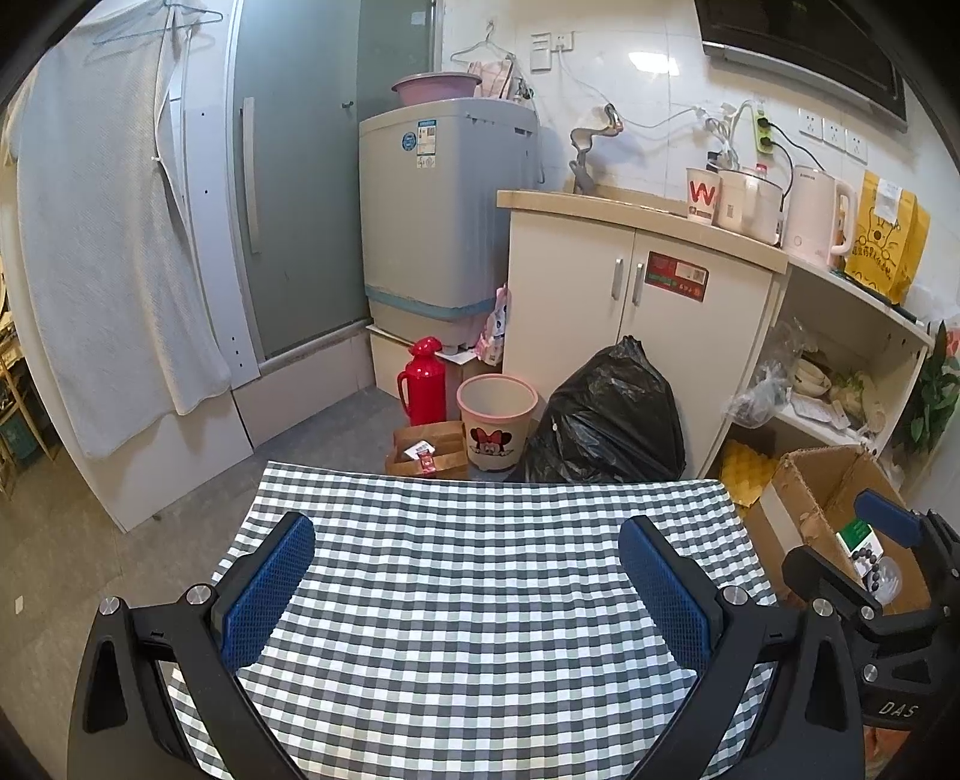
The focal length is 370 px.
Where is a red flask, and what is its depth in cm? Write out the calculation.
Pixel: (423, 390)
Edges: (396, 382), (445, 380)
Size in the image = √((445 − 396)² + (382 − 380)²) = 49 px
Physical size ≈ 15.5 cm
Depth = focal length × physical size ÷ size in the image = 370 × 15.5 ÷ 49 = 117.0 cm
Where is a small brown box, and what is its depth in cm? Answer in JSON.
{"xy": [429, 456], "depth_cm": 84.6}
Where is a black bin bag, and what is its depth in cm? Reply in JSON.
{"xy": [606, 414], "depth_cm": 82.8}
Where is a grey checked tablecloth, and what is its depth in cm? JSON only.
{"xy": [480, 624], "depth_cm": 27.3}
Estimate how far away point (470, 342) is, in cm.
118.0
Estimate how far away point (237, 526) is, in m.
0.93
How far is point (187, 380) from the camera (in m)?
0.85
